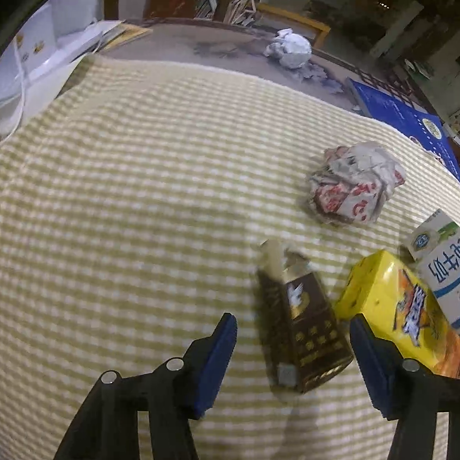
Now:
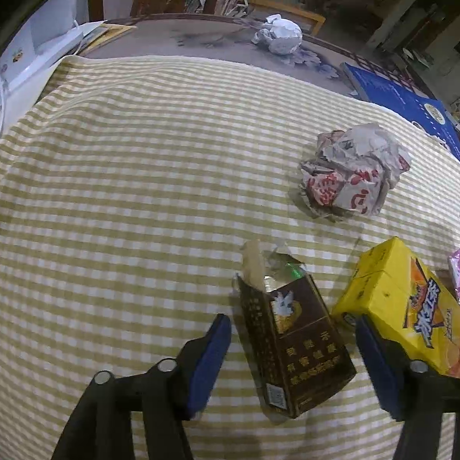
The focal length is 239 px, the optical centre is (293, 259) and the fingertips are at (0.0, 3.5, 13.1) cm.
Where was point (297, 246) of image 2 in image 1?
[305, 247]
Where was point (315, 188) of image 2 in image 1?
[322, 198]
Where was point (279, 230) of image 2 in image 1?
[289, 232]
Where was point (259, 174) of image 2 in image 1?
[271, 182]
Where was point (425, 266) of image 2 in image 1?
[412, 274]
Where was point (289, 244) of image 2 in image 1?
[297, 245]
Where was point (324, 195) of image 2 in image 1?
[330, 204]
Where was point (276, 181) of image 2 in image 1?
[286, 189]
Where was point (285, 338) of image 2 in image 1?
[295, 324]
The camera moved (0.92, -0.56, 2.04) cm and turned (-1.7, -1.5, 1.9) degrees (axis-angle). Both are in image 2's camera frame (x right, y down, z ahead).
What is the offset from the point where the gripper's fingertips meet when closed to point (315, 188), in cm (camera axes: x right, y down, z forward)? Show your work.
Match in image 1: (322, 198)
Lens distortion: small
Without the rotation = (322, 198) rotated by (1.7, 1.5, -1.9) degrees = (326, 189)
Disparity in x = 326 - 315 = 11 px
Pixels from centre = 326 - 293 = 33 px
Depth = (focal length · move right - pixels from centre · move ahead) / disparity = (239 · 0.92 - 33 · 2.04) / 11 = (219.88 - 67.32) / 11 = 152.56 / 11 = 13.9 cm
Right of the camera ≈ 1.3 cm
Down from the camera ≈ -4.3 cm
Offset = (right, down, depth) - fingertips = (1.3, -4.3, 13.9) - (0.0, 3.5, 13.1) = (1.3, -7.8, 0.8) cm
Is that point where the fingertips would close? no
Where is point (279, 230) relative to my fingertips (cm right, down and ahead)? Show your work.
Match in image 1: (289, 232)
Lens distortion: small
Without the rotation = (289, 232) rotated by (1.7, 1.5, -1.9) degrees = (294, 225)
Disparity in x = 294 - 279 = 15 px
Pixels from centre = 294 - 293 = 1 px
Depth = (focal length · move right - pixels from centre · move ahead) / disparity = (239 · 0.92 - 1 · 2.04) / 15 = (219.88 - 2.04) / 15 = 217.84 / 15 = 14.5 cm
Right of the camera = (x - centre x) · depth / focal length = (279 - 293) · 14.5 / 239 = -0.8 cm
Down from the camera = (y - centre y) · depth / focal length = (230 - 259) · 14.5 / 239 = -1.8 cm
Offset = (right, down, depth) - fingertips = (-0.8, -1.8, 14.5) - (0.0, 3.5, 13.1) = (-0.8, -5.3, 1.4) cm
Is that point where the fingertips would close? no
